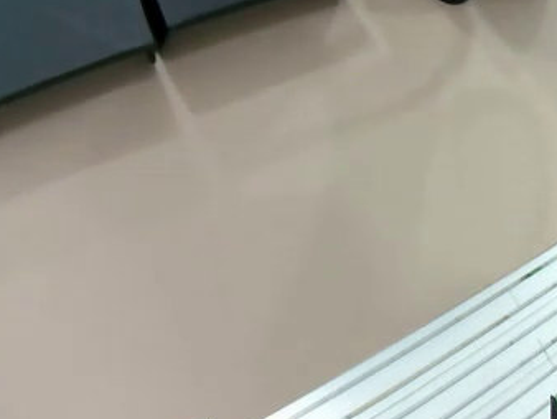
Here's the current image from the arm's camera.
**Question:** Could you estimate how far pixel 300,66 is from the camera?
**Answer:** 61.4 cm

**Question:** Where along the depth axis is pixel 249,150, counting from the camera?
**Answer:** 57.1 cm

**Question:** Depth to pixel 335,61, please.
**Answer:** 62.2 cm

**Question:** Which is closer to the camera if you compare pixel 266,375 and pixel 343,376?
**Answer:** pixel 266,375

**Question:** Along the viewing direction, how far away is pixel 12,329?
**Answer:** 48.2 cm

**Question:** At what distance from the camera does pixel 327,73 appear?
**Answer:** 61.6 cm

**Question:** What's the distance between pixel 249,150 and pixel 266,375?
**Answer:** 21.0 cm

